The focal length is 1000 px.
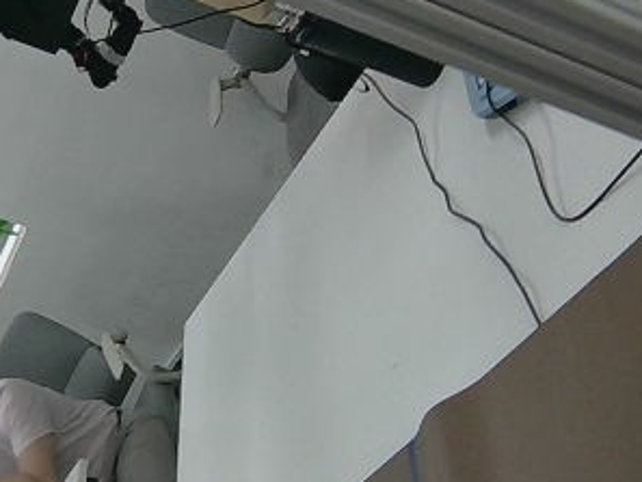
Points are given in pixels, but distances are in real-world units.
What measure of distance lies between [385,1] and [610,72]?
13.4 cm

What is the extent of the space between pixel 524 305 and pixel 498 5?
496 millimetres

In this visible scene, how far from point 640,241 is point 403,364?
475mm

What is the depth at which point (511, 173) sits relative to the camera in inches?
40.98

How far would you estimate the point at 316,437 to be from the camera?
1.257m

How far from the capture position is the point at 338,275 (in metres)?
1.329

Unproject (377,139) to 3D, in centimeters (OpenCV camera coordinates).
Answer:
(7.4, -13.6, 134.4)

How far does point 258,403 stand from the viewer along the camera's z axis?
144.3 centimetres

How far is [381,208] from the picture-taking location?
1275mm

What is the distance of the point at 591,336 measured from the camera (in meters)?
0.705

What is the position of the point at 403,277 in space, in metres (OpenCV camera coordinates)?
(0.093, 0.042, 1.178)

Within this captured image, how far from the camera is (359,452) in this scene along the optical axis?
1151 mm

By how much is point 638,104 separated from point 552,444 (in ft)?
0.858

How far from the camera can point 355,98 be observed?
1.443 m

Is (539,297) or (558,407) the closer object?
(558,407)

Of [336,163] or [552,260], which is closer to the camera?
[552,260]

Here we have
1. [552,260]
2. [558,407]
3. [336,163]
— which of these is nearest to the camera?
[558,407]

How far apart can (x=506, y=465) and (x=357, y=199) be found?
25.08 inches

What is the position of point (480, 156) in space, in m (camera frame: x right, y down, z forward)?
(0.171, -0.091, 1.100)

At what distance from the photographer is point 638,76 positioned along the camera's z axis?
545 mm

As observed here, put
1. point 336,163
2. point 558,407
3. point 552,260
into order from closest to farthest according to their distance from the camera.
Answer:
point 558,407 < point 552,260 < point 336,163

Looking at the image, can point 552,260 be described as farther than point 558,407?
Yes

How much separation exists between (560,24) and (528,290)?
18.56 inches
